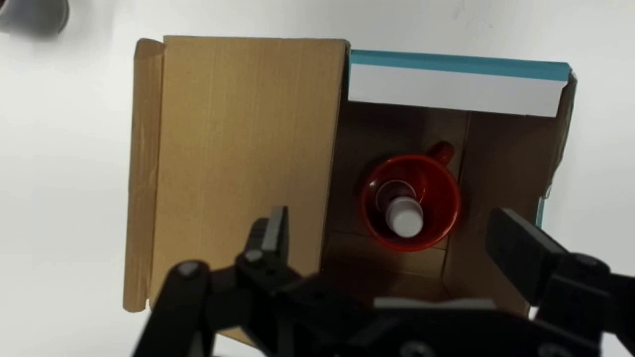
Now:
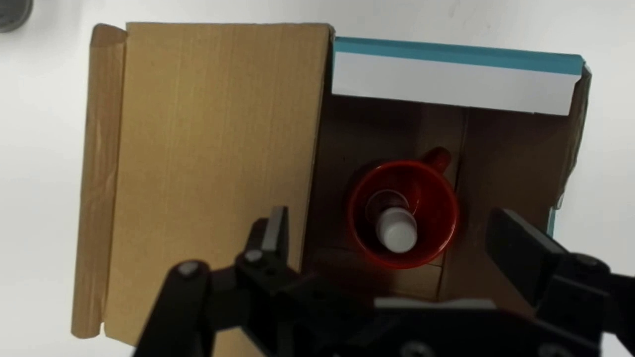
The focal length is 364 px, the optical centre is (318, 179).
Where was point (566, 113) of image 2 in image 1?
[554, 115]
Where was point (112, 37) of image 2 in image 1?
[152, 50]
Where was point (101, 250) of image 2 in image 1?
[146, 236]
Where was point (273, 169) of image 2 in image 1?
[296, 166]
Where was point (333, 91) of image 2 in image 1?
[349, 98]
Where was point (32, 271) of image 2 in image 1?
[75, 256]
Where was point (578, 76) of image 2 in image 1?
[565, 82]
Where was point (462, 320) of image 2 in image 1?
on the gripper
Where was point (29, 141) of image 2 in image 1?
[69, 139]
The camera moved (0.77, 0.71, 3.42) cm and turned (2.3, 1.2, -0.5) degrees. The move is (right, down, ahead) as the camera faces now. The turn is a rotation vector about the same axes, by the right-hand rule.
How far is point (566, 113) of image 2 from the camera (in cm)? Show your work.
Same point in image 1: (554, 115)
Lens distortion: small
Without the rotation = (554, 115) rotated by (-2.3, -1.2, 0.5) degrees = (542, 133)
Shift in x = 542 - 566 = -24 px
Pixels from centre = 542 - 318 = 224 px
Depth = (focal length * move right - pixels from centre * move ahead) / shift = (364 * 0.77 - 224 * 3.42) / (-24) = (280.28 - 766.08) / (-24) = -485.8 / (-24) = 20.2 cm
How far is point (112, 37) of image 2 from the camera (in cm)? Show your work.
Same point in image 1: (152, 50)
Lens distortion: small
Without the rotation = (152, 50) rotated by (-2.3, -1.2, 0.5) degrees = (146, 64)
Shift in x = 146 - 112 = 34 px
Pixels from centre = 146 - 318 = -172 px
Depth = (focal length * move right - pixels from centre * move ahead) / shift = (364 * 0.77 - (-172) * 3.42) / 34 = (280.28 - (-588.24)) / 34 = 868.52 / 34 = 25.5 cm
